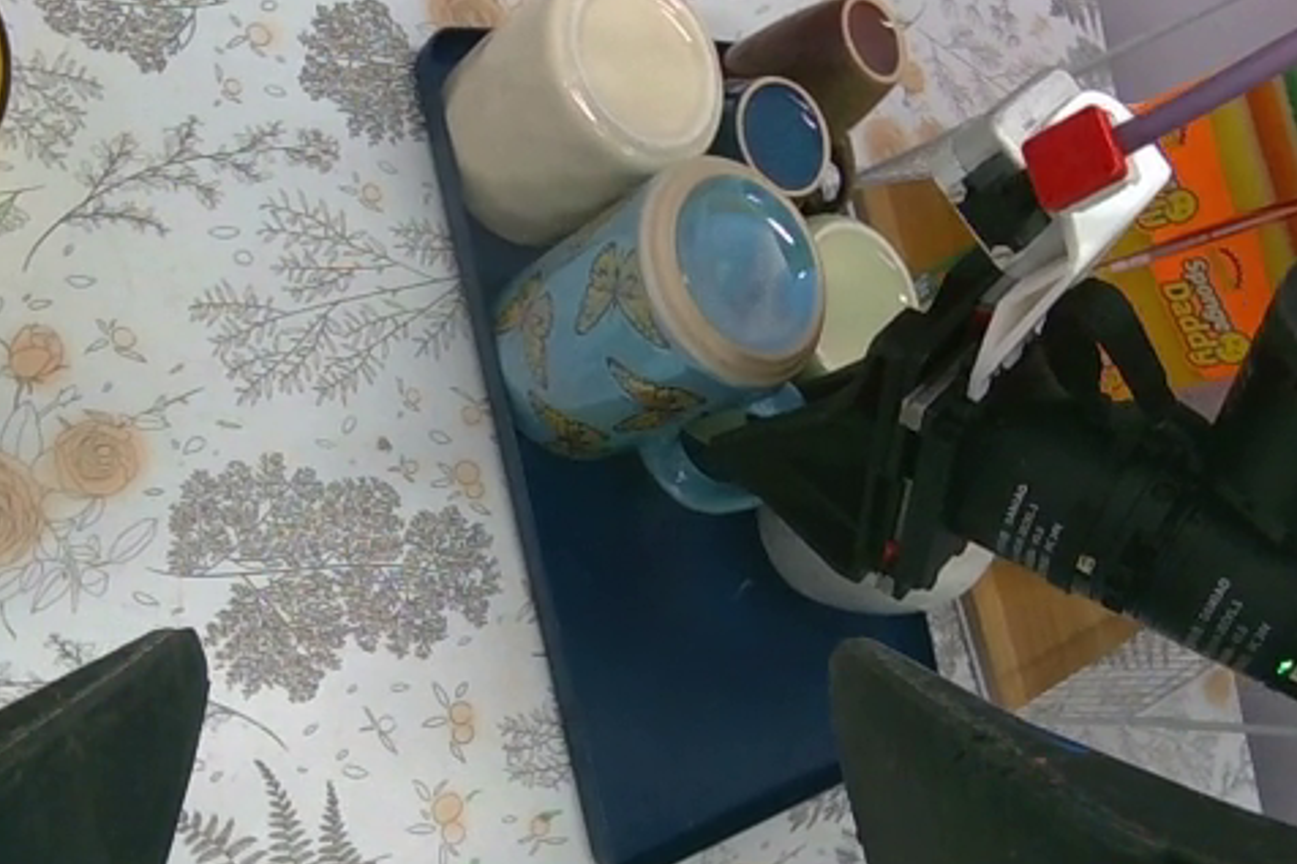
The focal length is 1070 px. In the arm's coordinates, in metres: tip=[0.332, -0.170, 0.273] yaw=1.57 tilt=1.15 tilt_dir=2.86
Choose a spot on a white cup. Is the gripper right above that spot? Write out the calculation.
White cup: at (589, 94)
Where the gripper would land: (127, 699)
Error right in the picture ≈ 0.120 m
Error up in the picture ≈ 0.211 m
Picture right, in the arm's axes = (cos(yaw), sin(yaw)) = (cos(1.57), sin(1.57)) = (0.001, 1.000)
Picture up, in the arm's axes = (-sin(yaw), cos(yaw)) = (-1.000, 0.001)
Move = error right × picture right + error up × picture up = 0.120 × (0.001, 1.000) + 0.211 × (-1.000, 0.001) = (-0.211, 0.120) m
Goal = tip + move = (0.332, -0.170) + (-0.211, 0.120) = (0.121, -0.050) m
Distance to move = √((-0.211)² + 0.120²) = 0.243 m
Lined up (within 0.02 m)? 0.243 ≥ 0.02, so no
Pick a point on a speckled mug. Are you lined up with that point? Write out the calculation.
Speckled mug: at (674, 312)
Where the gripper would land: (127, 699)
Error right in the picture ≈ 0.138 m
Error up in the picture ≈ 0.126 m
Picture right, in the arm's axes = (cos(yaw), sin(yaw)) = (cos(1.57), sin(1.57)) = (0.001, 1.000)
Picture up, in the arm's axes = (-sin(yaw), cos(yaw)) = (-1.000, 0.001)
Move = error right × picture right + error up × picture up = 0.138 × (0.001, 1.000) + 0.126 × (-1.000, 0.001) = (-0.126, 0.138) m
Goal = tip + move = (0.332, -0.170) + (-0.126, 0.138) = (0.206, -0.032) m
Distance to move = √((-0.126)² + 0.138²) = 0.187 m
Lined up (within 0.02 m)? 0.187 ≥ 0.02, so no
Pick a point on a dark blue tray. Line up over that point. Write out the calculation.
Dark blue tray: at (688, 660)
Where the gripper would land: (127, 699)
Error right in the picture ≈ 0.236 m
Error up in the picture ≈ 0.022 m
Picture right, in the arm's axes = (cos(yaw), sin(yaw)) = (cos(1.57), sin(1.57)) = (0.001, 1.000)
Picture up, in the arm's axes = (-sin(yaw), cos(yaw)) = (-1.000, 0.001)
Move = error right × picture right + error up × picture up = 0.236 × (0.001, 1.000) + 0.022 × (-1.000, 0.001) = (-0.022, 0.236) m
Goal = tip + move = (0.332, -0.170) + (-0.022, 0.236) = (0.310, 0.066) m
Distance to move = √((-0.022)² + 0.236²) = 0.237 m
Lined up before the move (within 0.02 m)? 0.237 ≥ 0.02, so no
